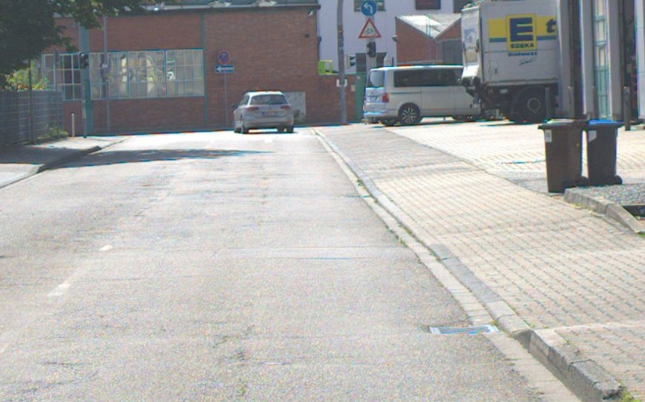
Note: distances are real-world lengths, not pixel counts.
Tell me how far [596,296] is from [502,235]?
8.33m

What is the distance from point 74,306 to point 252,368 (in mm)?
4598

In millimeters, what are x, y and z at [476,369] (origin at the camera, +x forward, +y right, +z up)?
(14841, 890, -971)

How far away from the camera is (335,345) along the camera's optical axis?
16414 mm

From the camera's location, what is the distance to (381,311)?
738 inches

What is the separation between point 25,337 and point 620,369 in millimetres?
4878

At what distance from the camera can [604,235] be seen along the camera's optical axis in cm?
2607

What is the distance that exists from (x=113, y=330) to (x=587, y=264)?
20.5ft

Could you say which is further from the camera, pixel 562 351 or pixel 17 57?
pixel 17 57

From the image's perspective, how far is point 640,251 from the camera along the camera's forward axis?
24108 mm

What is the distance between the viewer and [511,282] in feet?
69.5

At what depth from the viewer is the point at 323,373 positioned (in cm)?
1465

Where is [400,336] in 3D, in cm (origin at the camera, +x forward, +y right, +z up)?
(1702, 52, -90)

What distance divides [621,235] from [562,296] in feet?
21.6

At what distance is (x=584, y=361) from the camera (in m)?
13.9

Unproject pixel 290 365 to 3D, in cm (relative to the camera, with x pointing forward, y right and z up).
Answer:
(1515, -19, -97)

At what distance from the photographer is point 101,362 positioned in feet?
49.8

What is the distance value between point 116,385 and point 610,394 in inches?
113

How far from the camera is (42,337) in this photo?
664 inches
